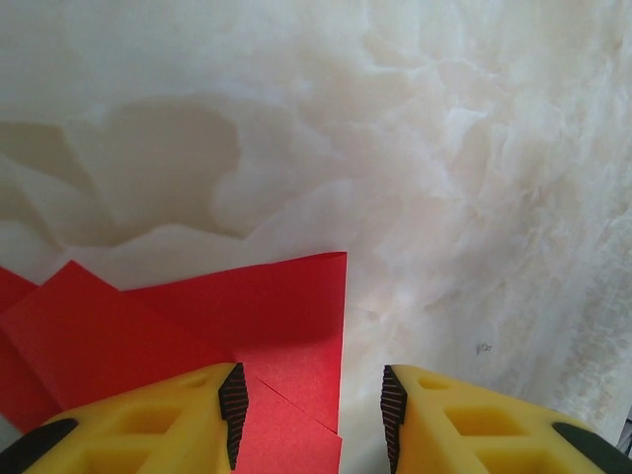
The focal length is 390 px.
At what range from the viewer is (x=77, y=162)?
0.064m

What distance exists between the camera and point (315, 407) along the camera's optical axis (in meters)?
0.115

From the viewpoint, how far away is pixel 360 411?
0.130m

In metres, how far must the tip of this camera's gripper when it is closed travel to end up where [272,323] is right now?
0.017

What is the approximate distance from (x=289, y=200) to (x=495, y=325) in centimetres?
13.3

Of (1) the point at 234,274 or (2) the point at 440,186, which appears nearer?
(1) the point at 234,274

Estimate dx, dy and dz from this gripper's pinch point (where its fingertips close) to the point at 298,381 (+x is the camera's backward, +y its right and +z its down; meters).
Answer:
(-0.014, -0.004, 0.005)

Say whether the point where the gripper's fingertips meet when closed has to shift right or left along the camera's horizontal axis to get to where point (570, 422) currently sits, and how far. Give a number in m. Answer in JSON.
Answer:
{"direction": "right", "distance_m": 0.043}

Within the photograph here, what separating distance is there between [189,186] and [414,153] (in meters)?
0.068

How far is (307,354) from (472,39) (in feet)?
0.345

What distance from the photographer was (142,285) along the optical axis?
75 millimetres

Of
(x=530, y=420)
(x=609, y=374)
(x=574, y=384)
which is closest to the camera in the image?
(x=530, y=420)

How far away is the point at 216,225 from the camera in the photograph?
3.21 inches

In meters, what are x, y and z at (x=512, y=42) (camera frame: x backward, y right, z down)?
(-0.129, 0.068, -0.066)

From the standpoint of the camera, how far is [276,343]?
100mm

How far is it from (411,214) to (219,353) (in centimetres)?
6.9

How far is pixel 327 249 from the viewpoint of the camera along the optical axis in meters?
0.102

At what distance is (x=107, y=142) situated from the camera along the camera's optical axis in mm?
66

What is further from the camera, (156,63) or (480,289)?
(480,289)

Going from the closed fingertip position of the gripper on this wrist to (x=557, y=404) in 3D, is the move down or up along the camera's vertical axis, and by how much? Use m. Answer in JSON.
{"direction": "down", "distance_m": 0.083}

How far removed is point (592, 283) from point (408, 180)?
21.2cm

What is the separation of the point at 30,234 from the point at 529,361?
0.241m

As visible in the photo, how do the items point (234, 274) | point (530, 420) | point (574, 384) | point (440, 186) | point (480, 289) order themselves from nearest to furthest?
point (530, 420) → point (234, 274) → point (440, 186) → point (480, 289) → point (574, 384)

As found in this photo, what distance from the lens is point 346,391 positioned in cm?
12.2

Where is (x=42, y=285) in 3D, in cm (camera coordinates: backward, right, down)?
(-6.4, -4.5, 0.8)

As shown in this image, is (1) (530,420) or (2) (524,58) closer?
(1) (530,420)

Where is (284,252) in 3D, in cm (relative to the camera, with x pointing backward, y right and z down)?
(-9.4, -0.6, 0.3)
